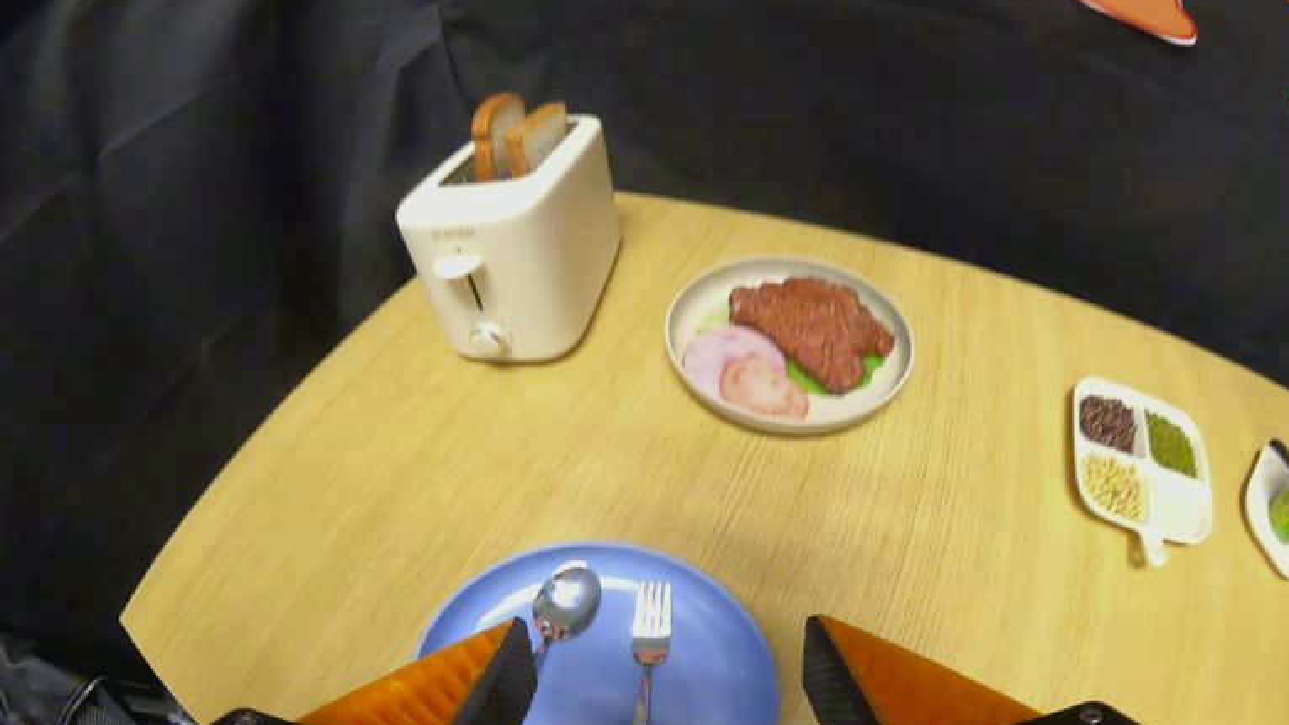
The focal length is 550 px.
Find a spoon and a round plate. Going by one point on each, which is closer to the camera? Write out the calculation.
Spoon: at (566, 604), depth ≈ 30.0 cm
Round plate: at (700, 305), depth ≈ 51.1 cm
Comparison: 30.0 < 51.1
Closer: spoon
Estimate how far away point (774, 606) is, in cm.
30.9
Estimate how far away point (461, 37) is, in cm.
61.3
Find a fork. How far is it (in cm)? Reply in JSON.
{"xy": [655, 596], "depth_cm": 31.1}
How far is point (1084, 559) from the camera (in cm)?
29.9
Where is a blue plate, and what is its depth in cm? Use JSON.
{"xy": [716, 683], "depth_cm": 27.0}
